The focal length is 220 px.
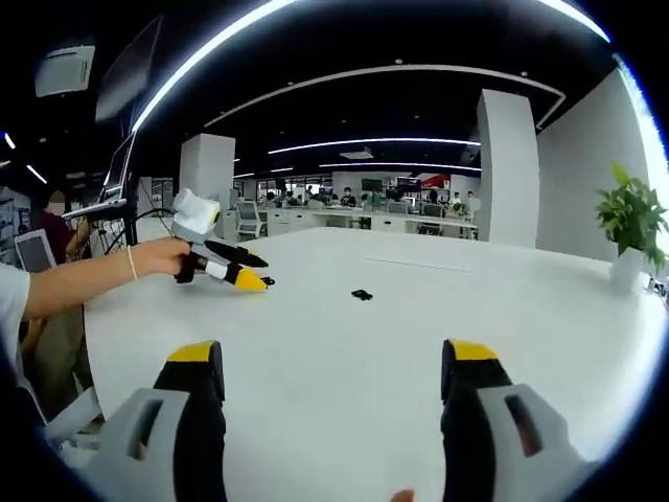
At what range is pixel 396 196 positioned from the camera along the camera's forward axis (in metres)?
4.819

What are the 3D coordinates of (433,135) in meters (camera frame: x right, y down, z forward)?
(2.195, -2.543, 4.049)

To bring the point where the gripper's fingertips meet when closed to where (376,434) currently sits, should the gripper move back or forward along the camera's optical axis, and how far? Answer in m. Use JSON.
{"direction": "back", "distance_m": 0.023}

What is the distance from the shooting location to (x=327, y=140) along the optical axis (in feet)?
15.420

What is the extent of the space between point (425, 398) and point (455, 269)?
1.330 ft

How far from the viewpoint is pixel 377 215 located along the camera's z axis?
2685 mm

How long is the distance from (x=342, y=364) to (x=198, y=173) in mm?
5512

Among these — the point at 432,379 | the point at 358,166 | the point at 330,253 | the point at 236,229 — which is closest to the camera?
the point at 432,379

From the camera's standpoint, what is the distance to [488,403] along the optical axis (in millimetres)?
47

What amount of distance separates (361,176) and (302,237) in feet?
14.717

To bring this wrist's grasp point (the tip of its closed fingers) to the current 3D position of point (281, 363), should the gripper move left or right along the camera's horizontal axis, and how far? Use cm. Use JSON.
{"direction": "left", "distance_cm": 5.9}

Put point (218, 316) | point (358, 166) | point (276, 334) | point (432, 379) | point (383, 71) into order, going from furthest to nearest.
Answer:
point (358, 166) > point (383, 71) > point (218, 316) > point (276, 334) > point (432, 379)

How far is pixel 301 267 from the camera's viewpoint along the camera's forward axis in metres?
0.477

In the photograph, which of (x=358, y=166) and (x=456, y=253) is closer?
(x=456, y=253)

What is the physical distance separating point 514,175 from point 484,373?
3054mm

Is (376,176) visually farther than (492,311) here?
Yes

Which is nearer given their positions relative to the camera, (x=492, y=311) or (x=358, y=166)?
(x=492, y=311)

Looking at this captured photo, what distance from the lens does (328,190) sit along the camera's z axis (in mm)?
4902

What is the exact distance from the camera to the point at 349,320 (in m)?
0.260

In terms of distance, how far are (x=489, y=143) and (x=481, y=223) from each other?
1160mm

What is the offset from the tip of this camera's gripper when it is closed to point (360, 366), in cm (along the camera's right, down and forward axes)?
(1.2, 4.9, 5.0)

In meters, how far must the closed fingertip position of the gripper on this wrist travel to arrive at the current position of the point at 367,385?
0.062

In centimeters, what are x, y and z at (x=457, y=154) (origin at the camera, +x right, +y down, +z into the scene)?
(295.9, -230.9, 433.8)

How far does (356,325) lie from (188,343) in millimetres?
193

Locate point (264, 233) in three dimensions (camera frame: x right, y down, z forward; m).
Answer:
(-1.125, -0.274, 3.485)

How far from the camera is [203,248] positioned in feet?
0.993

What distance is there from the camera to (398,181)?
189.19 inches
